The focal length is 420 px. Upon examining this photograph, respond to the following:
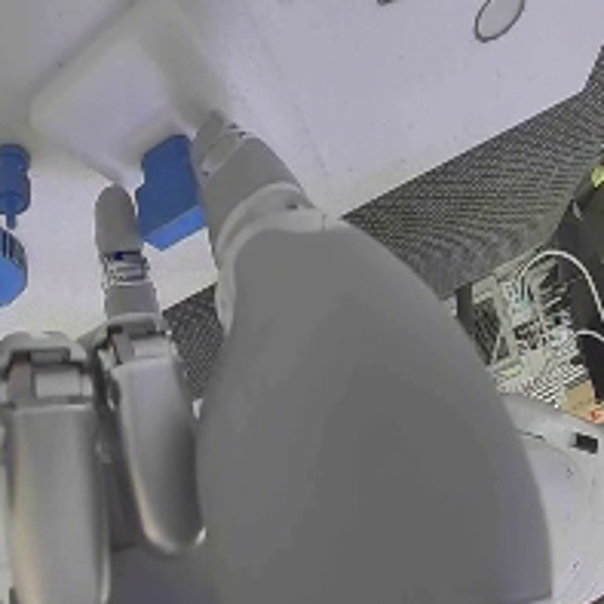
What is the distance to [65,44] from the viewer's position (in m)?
0.092

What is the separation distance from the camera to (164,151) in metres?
0.131

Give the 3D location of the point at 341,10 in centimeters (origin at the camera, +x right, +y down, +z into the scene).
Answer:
(1.4, -7.0, 11.3)

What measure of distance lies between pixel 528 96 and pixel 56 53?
0.221m

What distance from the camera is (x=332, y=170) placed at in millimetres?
194

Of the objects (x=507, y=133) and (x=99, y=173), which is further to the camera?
(x=507, y=133)

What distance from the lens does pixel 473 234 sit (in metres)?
0.398

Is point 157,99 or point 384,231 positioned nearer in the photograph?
point 157,99

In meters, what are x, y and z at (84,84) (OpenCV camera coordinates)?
(-0.060, -0.050, 0.100)

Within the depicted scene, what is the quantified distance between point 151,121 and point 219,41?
0.099 ft

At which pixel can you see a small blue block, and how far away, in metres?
[164,188], 0.130 metres

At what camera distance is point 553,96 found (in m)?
0.211

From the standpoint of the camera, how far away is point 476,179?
290 millimetres

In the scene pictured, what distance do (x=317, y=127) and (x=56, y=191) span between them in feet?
0.345

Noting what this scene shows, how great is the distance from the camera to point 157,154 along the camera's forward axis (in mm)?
131

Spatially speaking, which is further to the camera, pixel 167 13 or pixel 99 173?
pixel 99 173

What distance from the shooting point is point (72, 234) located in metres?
0.165

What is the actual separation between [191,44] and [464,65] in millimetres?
113

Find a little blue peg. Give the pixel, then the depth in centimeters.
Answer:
[13, 176], 10.9 centimeters
